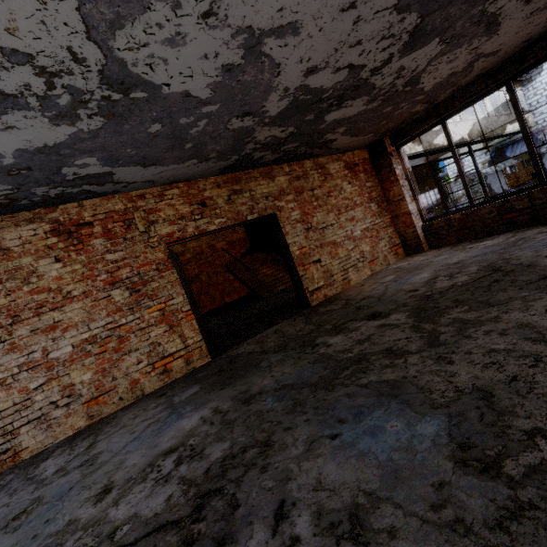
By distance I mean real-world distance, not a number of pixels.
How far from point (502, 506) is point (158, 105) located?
392 centimetres

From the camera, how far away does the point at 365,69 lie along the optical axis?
12.7 feet

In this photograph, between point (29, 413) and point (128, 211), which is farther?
point (128, 211)

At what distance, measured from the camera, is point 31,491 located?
9.94 ft

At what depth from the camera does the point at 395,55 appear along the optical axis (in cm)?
378

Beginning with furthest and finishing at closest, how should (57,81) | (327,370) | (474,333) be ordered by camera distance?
(327,370), (474,333), (57,81)

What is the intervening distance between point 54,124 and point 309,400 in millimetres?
3479

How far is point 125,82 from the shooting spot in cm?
260

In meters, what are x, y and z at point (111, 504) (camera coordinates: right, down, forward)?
(-1.21, 1.73, 2.30)

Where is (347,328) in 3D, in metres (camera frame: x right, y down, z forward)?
(1.04, 0.77, 4.15)

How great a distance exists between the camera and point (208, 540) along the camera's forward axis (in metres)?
1.65

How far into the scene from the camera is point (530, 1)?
3.68 meters

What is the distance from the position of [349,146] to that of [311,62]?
428cm

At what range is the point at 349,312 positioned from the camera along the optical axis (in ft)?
16.0

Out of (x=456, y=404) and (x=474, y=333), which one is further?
(x=474, y=333)

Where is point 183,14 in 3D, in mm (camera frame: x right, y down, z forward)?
(-663, -1910, 2150)

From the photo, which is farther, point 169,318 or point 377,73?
point 169,318

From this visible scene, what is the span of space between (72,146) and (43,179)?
2.70ft

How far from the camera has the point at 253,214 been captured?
6.13 m

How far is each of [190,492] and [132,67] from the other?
10.8 feet

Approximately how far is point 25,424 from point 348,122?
6970mm

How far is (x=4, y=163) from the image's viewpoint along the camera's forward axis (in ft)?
10.2

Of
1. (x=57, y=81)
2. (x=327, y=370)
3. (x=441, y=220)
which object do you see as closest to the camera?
(x=57, y=81)
